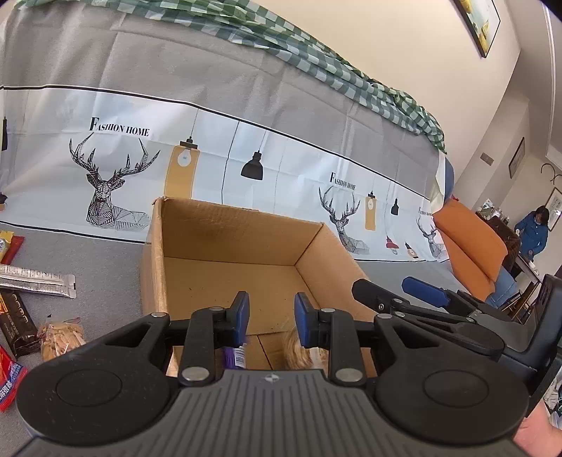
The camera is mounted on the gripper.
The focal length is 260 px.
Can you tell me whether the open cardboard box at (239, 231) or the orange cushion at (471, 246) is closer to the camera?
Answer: open cardboard box
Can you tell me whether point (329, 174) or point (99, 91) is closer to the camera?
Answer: point (99, 91)
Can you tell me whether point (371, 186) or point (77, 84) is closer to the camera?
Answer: point (77, 84)
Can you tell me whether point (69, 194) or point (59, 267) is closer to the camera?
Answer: point (59, 267)
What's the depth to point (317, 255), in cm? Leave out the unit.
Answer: 44.6
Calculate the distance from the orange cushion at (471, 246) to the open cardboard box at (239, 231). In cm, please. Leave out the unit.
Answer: 122.5
